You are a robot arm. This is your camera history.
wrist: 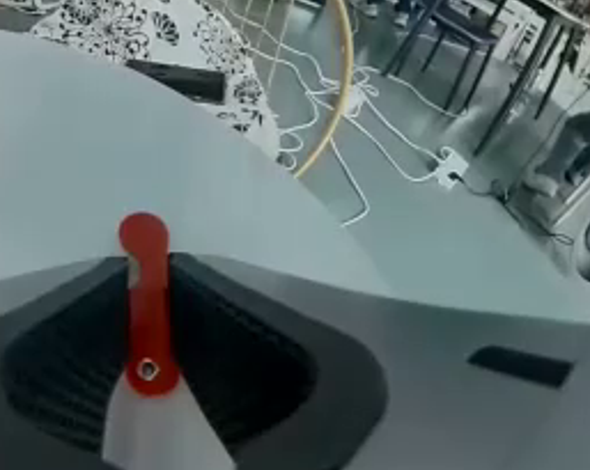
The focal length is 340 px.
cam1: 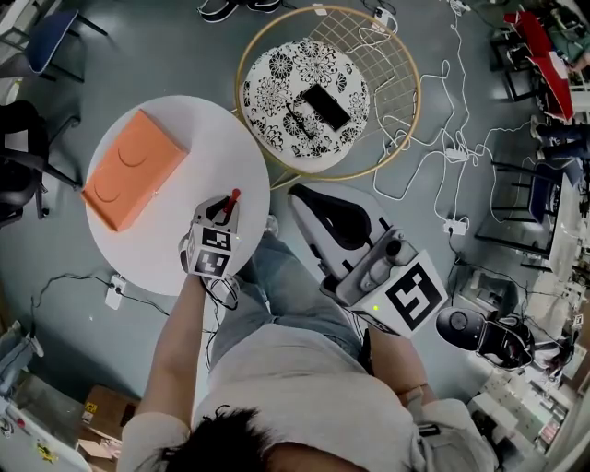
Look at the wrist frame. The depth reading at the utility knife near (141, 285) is 105 millimeters.
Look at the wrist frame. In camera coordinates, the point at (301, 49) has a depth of 1754 millimeters.
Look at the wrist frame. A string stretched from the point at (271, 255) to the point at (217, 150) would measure 59 millimeters.
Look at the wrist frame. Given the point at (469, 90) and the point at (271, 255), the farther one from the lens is the point at (469, 90).
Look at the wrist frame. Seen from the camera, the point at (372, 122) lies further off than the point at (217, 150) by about 1378 millimeters.
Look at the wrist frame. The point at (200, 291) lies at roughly 98 millimeters from the camera.
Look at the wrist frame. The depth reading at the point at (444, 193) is 1432 millimeters.
